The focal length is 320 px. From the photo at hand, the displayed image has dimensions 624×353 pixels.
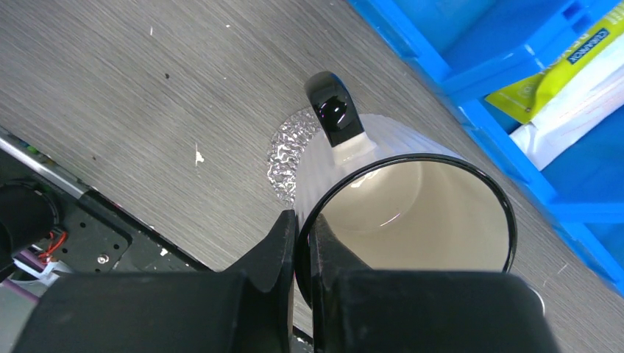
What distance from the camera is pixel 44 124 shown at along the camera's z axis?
0.311 meters

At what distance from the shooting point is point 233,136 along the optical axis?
317mm

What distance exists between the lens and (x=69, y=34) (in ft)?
0.937

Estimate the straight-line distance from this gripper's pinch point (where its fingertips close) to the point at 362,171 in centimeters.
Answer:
5.0

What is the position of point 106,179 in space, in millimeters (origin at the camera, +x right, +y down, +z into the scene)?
(-210, -1, 329)

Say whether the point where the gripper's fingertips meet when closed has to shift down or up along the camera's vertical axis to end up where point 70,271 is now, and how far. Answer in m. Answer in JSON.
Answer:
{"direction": "down", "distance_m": 0.084}

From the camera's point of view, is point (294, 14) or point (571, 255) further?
point (571, 255)

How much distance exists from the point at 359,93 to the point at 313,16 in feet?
0.265

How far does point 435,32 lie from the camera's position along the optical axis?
0.944 ft

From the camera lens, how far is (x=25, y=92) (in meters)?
0.301

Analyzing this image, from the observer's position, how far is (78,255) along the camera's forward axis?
345 mm

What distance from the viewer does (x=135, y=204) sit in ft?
1.109

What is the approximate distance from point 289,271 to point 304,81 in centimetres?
25.2

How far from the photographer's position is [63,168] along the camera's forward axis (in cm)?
32.5

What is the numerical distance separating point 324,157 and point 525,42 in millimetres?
154

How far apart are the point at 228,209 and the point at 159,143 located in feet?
0.317

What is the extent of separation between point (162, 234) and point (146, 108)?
0.136m

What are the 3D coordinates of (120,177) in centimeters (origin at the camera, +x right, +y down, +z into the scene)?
(-19.5, -0.3, 32.9)

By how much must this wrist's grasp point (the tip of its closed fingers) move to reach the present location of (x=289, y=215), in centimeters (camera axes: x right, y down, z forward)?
(-0.5, -0.3, -1.4)

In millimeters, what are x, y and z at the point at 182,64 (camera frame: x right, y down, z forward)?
(-117, -109, 296)

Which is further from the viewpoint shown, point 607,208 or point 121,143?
point 121,143

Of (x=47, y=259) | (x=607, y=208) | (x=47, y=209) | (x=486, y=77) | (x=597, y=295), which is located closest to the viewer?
(x=486, y=77)

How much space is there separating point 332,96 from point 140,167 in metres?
0.282

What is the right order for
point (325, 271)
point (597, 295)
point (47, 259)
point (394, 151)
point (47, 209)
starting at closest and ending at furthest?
1. point (325, 271)
2. point (394, 151)
3. point (47, 209)
4. point (47, 259)
5. point (597, 295)

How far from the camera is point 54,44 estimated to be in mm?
288

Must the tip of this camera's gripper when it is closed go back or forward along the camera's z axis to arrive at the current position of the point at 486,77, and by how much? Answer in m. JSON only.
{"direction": "forward", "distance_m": 0.070}

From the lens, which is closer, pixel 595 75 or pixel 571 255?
pixel 595 75
